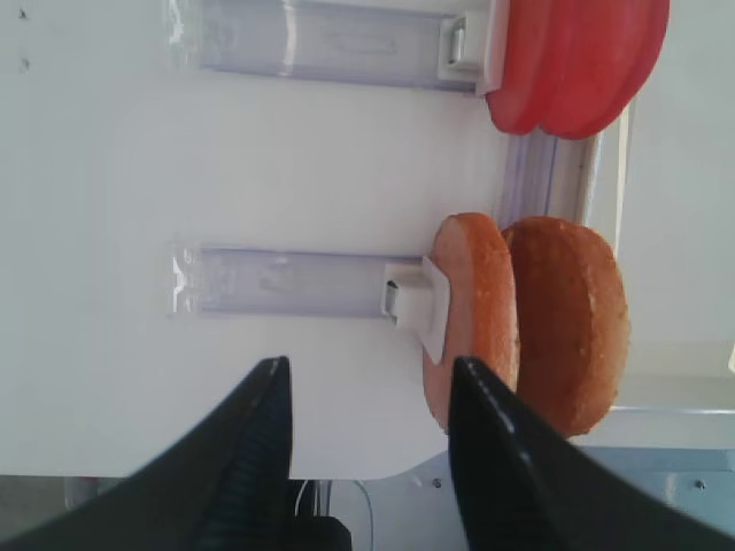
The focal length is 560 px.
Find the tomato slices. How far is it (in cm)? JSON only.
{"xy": [574, 63], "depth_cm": 21.8}
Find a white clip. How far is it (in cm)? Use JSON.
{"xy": [414, 301], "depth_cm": 25.2}
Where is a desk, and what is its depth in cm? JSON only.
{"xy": [103, 172], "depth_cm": 26.9}
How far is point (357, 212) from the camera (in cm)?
28.4
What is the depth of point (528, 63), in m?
0.214
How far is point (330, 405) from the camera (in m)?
0.305
